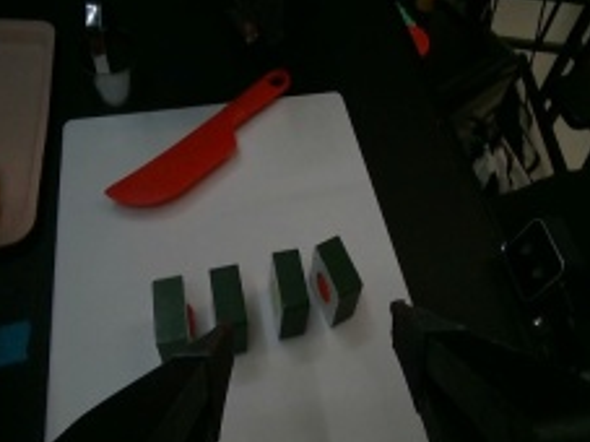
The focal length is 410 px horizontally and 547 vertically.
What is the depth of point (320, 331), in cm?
31.6
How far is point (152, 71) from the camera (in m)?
0.42
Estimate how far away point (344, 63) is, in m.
0.47
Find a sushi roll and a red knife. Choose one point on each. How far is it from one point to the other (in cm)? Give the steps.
Sushi roll: pixel (230, 300), depth ≈ 27.5 cm
Red knife: pixel (204, 144), depth ≈ 37.7 cm
Gap in the image plane ≈ 11.0 cm
Depth gap = 37.7 − 27.5 = 10.2 cm
Straight-line distance = √(gap in the image plane² + depth gap²) = √(11.0² + 10.2²) = 15.0 cm
